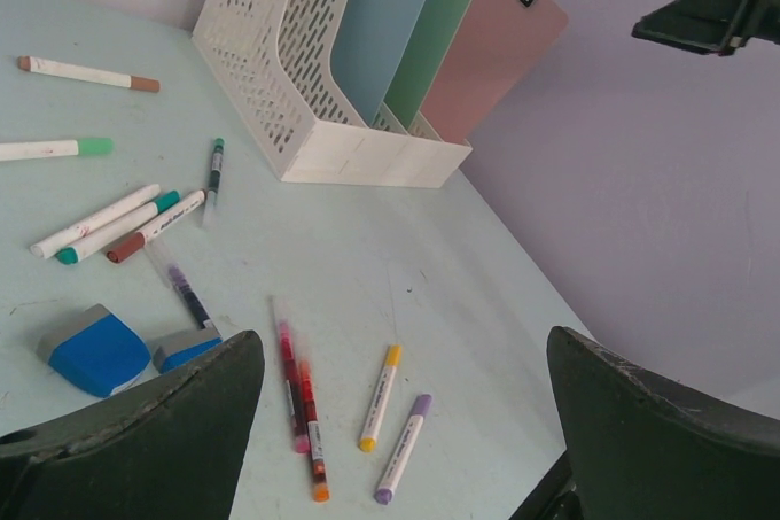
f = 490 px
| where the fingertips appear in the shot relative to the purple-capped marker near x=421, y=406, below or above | above |
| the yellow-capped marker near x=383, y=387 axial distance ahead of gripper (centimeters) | 13 |
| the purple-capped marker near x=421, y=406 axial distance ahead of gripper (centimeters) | 12 |
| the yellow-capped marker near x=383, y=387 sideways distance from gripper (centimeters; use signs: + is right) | -2 |
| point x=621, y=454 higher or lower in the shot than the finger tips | lower |
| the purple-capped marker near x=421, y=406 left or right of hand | right |
